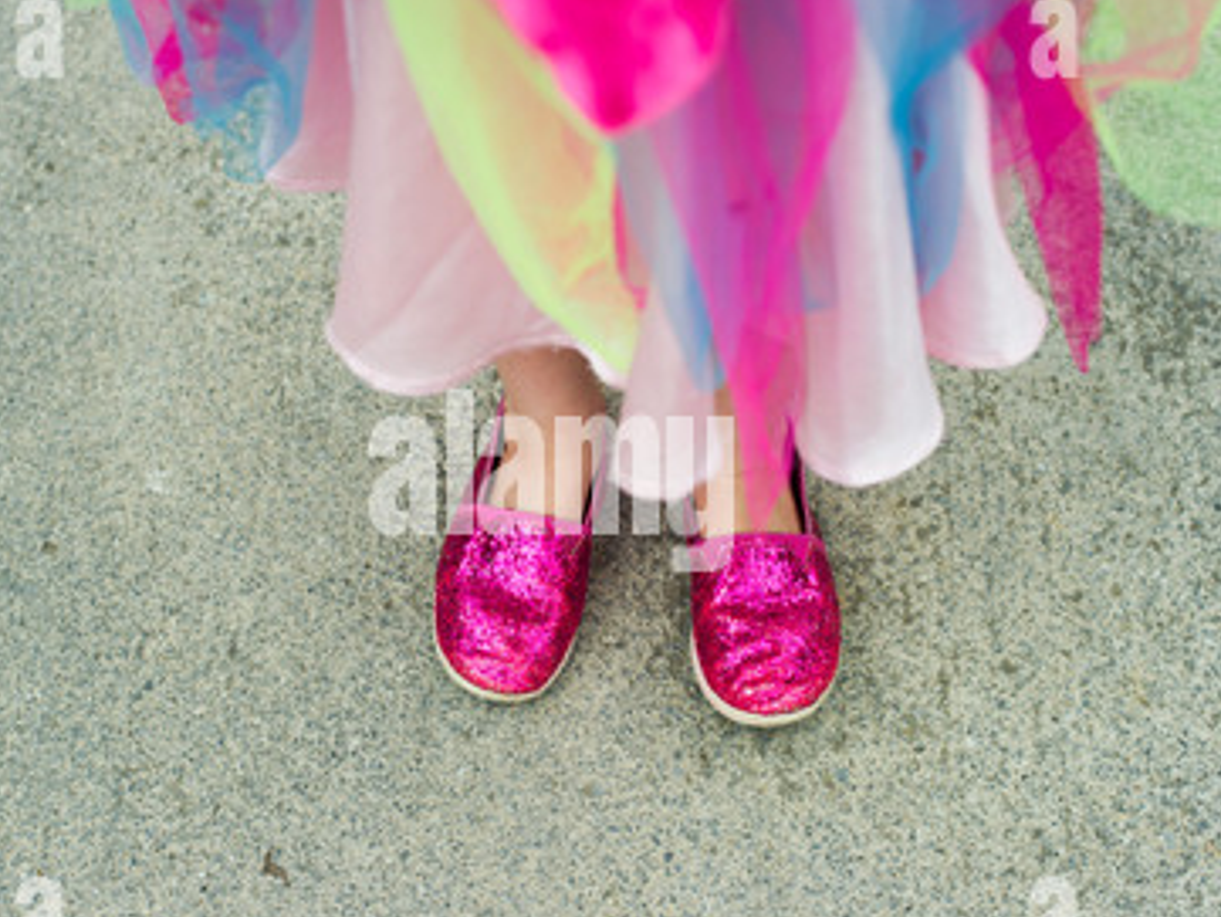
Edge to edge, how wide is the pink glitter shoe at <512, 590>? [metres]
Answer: 0.064 metres
